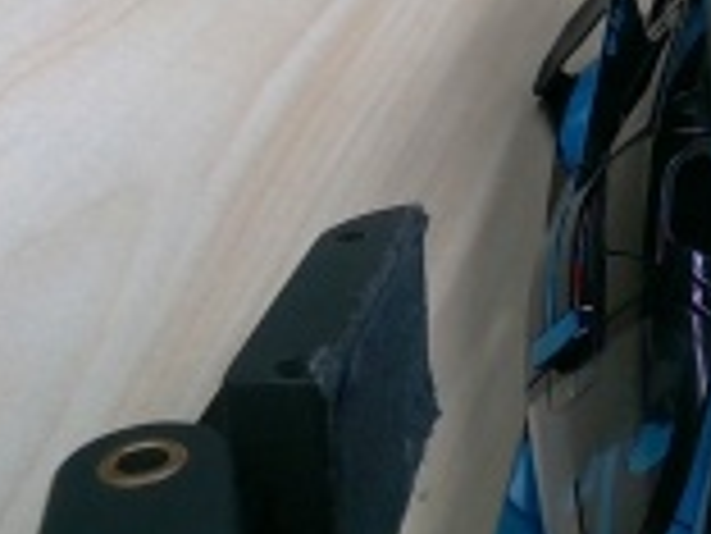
From the lens, point (476, 408) is about 16.4cm away.
From the camera's viewpoint, the farther of the blue toy car @ (681, 422) and point (139, 107) is point (139, 107).
Comparing how far point (248, 207) and point (708, 330) are from the camera, the nearer is point (708, 330).
The picture puts point (430, 467) at a depth of 15.8cm.
